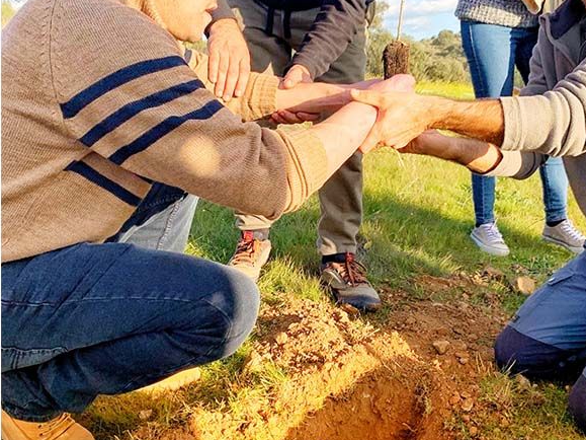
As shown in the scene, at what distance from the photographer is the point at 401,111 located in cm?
219

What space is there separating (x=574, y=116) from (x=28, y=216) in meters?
1.74

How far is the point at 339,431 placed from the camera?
2.51 m

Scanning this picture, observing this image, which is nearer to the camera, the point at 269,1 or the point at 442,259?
the point at 269,1

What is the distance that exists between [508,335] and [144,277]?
69.1 inches

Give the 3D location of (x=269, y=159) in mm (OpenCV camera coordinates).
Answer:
(-63, -163, 1765)

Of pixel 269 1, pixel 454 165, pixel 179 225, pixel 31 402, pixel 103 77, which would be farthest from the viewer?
pixel 454 165

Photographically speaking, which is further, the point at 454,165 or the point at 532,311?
the point at 454,165

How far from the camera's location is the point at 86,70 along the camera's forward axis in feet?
5.12

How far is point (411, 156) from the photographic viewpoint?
5.55 m

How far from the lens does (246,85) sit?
8.07 feet

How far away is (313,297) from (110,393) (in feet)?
4.74

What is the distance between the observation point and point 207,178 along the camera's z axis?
1691 mm

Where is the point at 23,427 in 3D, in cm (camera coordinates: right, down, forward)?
(-88, 67, 210)

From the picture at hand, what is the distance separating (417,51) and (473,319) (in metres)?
1.37

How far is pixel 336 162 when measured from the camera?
1984mm

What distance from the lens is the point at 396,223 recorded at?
14.6ft

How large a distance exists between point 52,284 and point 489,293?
8.53ft

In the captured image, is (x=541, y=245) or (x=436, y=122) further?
(x=541, y=245)

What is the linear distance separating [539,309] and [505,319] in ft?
1.45

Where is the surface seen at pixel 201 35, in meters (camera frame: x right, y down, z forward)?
(-0.27, -0.55, 1.99)

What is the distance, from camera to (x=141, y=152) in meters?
1.63

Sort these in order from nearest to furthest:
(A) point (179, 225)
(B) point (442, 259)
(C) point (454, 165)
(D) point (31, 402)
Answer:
(D) point (31, 402), (A) point (179, 225), (B) point (442, 259), (C) point (454, 165)
